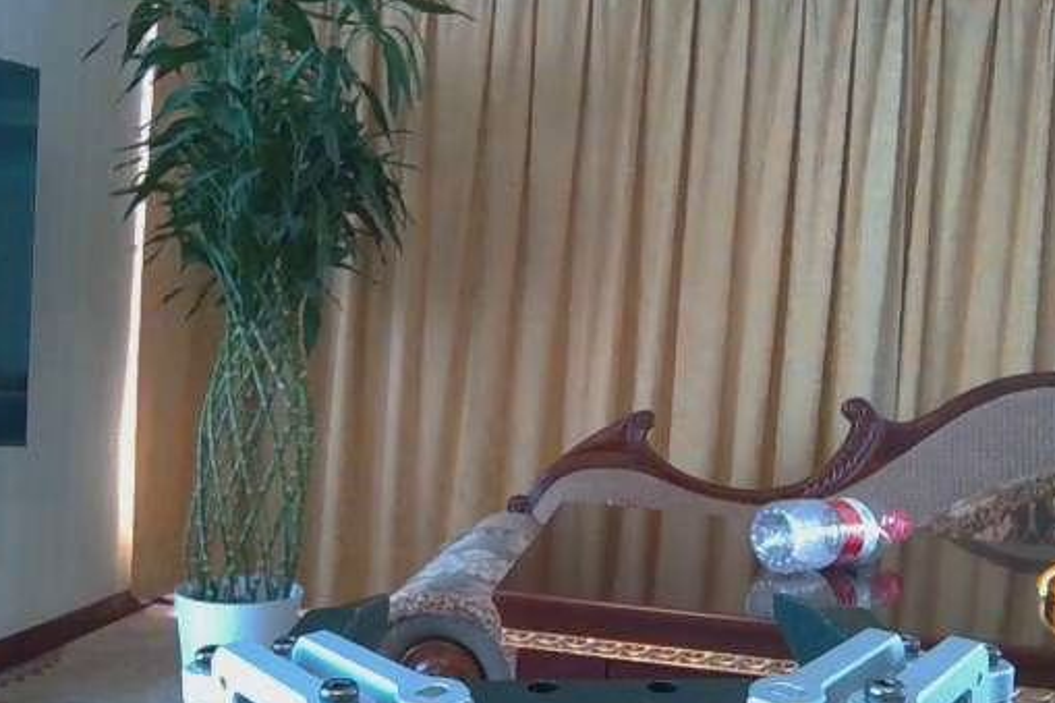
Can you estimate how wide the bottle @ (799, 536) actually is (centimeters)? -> The bottle @ (799, 536): about 5.7cm.
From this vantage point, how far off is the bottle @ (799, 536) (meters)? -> Looks like 0.706m.
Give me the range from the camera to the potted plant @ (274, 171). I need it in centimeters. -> Its depth is about 199.5cm.
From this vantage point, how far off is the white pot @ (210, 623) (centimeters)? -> Approximately 203.2cm.
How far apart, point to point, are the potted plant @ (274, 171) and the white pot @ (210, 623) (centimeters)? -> Looks like 113.7cm.
